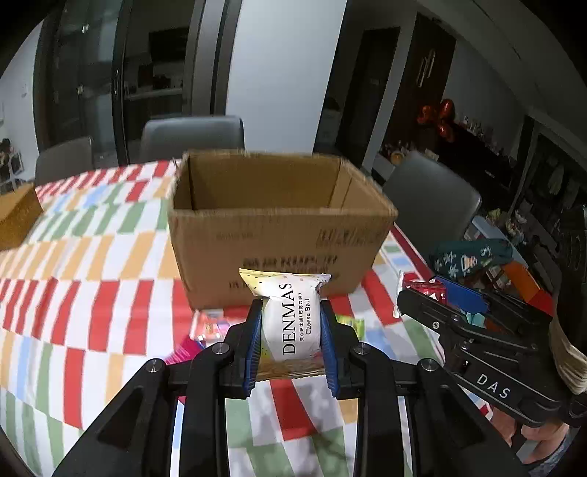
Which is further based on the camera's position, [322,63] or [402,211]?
[322,63]

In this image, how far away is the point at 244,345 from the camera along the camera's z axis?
8.3 centimetres

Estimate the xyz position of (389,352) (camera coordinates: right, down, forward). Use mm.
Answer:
(135, 141, 265)

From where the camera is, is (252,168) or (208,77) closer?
(252,168)

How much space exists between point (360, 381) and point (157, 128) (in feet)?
2.780

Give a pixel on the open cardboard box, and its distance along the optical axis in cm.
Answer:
(279, 235), 20.3 cm

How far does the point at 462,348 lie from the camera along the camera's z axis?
0.254 feet

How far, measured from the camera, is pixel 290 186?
0.334 metres

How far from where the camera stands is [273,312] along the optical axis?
10.6cm

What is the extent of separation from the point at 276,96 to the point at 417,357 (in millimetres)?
1403

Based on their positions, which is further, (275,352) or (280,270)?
(280,270)

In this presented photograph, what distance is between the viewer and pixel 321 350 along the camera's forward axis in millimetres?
101

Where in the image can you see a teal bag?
(470, 255)

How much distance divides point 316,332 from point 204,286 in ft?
0.540

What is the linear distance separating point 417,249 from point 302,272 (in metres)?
0.657

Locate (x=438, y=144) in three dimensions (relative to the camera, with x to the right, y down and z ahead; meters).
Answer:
(1.803, -1.282, 2.108)

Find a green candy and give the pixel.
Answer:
(359, 328)

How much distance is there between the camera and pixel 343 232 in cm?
22.0

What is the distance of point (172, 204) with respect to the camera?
172 millimetres

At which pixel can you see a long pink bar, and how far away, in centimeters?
(209,325), 24.5 centimeters

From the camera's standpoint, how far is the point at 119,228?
34.4cm
